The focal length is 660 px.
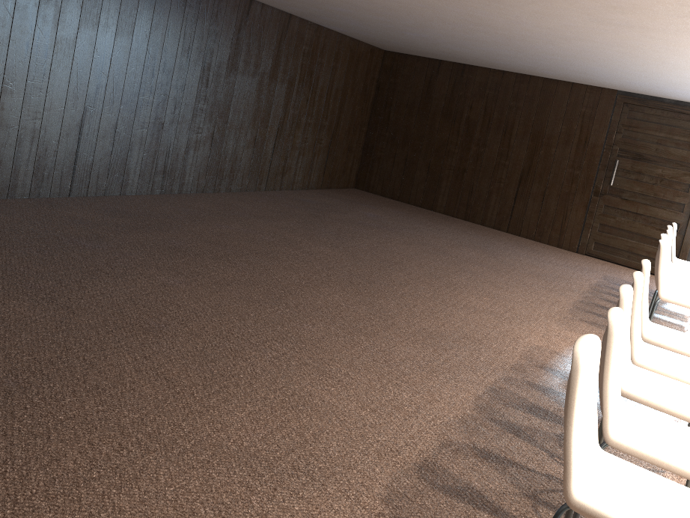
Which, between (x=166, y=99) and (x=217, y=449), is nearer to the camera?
(x=217, y=449)

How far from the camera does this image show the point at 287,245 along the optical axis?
6432 millimetres

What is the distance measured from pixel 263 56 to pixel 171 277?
441 cm

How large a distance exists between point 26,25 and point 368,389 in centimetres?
430

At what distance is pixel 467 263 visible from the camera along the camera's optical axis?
24.4 ft

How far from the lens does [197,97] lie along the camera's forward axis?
747 cm

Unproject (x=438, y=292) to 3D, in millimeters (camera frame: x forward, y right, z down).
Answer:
(5978, 836, 291)

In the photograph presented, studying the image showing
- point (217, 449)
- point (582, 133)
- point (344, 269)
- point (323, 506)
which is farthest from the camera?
point (582, 133)

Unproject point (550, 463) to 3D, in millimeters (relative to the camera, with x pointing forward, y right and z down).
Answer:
(3360, 1001, 984)

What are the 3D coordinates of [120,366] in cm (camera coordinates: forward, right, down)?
(335, -111, 52)

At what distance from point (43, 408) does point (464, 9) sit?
429 cm

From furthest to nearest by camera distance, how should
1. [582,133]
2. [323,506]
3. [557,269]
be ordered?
[582,133]
[557,269]
[323,506]

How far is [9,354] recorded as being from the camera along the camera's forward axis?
322 cm

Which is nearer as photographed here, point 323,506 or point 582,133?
point 323,506

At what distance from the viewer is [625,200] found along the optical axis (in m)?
9.39

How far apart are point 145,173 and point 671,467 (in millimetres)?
6005

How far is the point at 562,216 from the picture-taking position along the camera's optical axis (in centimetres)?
981

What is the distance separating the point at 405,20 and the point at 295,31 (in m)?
2.40

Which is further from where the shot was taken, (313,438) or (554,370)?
(554,370)

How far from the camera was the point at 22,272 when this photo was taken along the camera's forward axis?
426 centimetres

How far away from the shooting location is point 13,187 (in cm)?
589

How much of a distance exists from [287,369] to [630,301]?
6.10 ft

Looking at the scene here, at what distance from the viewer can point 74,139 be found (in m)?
6.26
